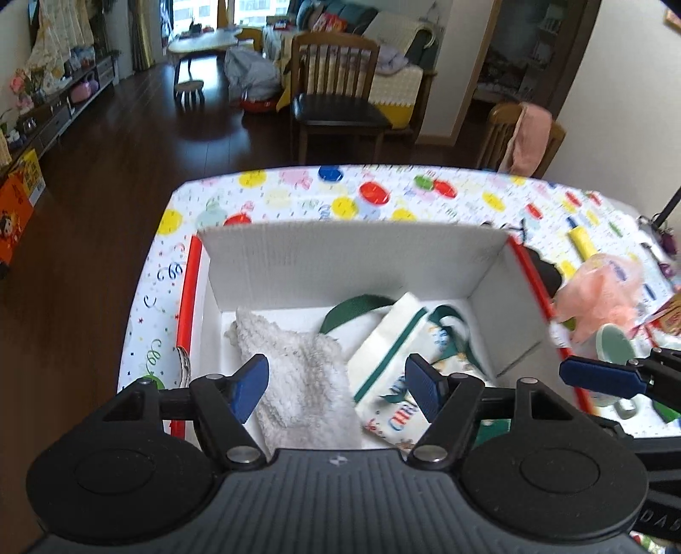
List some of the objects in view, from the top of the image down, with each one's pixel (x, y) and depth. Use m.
- wooden chair: [255, 34], 2.937 m
- gray bag: [247, 72], 1.773 m
- wooden chair: [332, 73], 1.371 m
- wooden stool: [191, 87], 2.077 m
- wooden chair: [502, 119], 0.836 m
- pink towel: [525, 151], 0.949 m
- yellow tube: [579, 236], 0.435 m
- white cardboard box: [291, 274], 0.269 m
- gray fluffy cloth: [307, 402], 0.213 m
- white green tote bag: [385, 406], 0.230 m

